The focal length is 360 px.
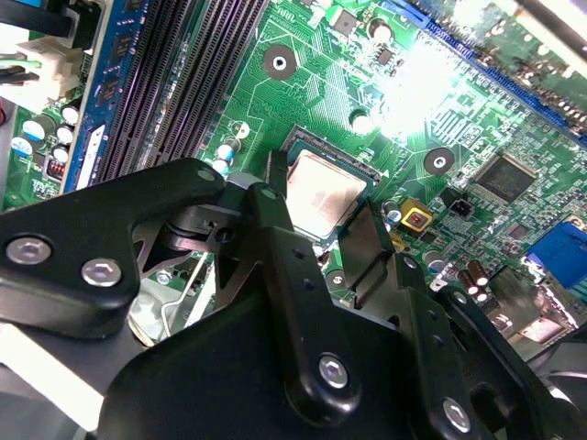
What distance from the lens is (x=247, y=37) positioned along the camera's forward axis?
121mm

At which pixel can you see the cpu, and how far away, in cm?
(321, 194), 15.2 cm

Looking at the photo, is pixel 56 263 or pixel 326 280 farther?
pixel 326 280

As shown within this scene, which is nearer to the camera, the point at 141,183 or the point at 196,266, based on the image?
the point at 141,183

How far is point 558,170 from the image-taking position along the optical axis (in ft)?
0.492

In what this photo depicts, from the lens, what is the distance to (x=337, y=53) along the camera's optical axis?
0.420 feet

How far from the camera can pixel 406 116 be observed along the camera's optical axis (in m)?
0.140

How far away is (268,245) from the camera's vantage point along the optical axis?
8.9 cm

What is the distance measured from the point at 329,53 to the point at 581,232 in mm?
138

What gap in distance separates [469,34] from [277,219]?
7.1cm

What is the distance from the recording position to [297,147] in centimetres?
14.2

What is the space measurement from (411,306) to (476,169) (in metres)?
0.082

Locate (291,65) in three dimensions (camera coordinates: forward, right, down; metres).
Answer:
(0.130, -0.001, -0.055)

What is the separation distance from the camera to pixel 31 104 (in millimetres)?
116

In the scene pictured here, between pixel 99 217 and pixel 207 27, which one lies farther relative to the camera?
pixel 207 27

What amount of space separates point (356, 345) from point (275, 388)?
25 mm

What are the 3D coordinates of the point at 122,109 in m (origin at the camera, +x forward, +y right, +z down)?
(0.133, -0.063, -0.040)

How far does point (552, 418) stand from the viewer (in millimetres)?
88
